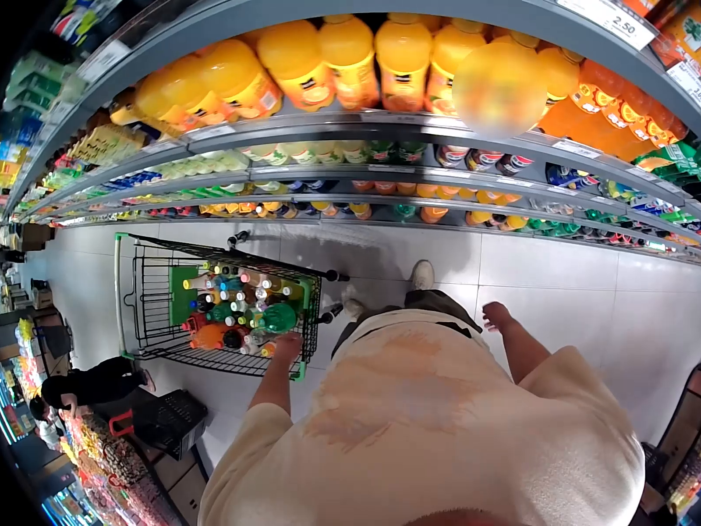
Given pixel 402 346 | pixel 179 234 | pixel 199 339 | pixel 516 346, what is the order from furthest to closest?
pixel 179 234 → pixel 199 339 → pixel 516 346 → pixel 402 346

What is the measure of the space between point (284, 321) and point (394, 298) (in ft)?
2.307

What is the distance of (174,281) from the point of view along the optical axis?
38.15 inches

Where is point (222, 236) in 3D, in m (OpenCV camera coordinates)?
(-0.804, -0.167, 1.547)

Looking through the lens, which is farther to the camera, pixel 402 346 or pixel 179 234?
pixel 179 234

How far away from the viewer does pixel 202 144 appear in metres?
0.450

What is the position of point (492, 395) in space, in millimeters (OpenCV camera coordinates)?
(145, 141, 229)

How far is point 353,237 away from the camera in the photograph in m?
1.465

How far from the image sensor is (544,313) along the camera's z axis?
49.94 inches

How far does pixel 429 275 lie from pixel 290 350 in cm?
91.8

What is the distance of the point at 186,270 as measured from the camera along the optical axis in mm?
1029

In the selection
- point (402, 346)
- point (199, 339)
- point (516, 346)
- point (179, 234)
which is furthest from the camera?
point (179, 234)

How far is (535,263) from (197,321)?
1795 millimetres

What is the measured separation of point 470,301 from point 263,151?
4.259 ft

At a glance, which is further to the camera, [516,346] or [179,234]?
[179,234]

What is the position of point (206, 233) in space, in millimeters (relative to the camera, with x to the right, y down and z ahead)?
(-974, -195, 1620)

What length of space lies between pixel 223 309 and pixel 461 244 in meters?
1.264

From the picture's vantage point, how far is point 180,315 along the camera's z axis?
0.990 meters

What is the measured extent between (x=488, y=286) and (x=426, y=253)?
422 millimetres

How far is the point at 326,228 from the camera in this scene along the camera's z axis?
148.9cm

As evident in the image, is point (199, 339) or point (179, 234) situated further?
point (179, 234)

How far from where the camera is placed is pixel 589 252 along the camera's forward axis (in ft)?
3.983

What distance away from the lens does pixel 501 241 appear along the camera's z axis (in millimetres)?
1358
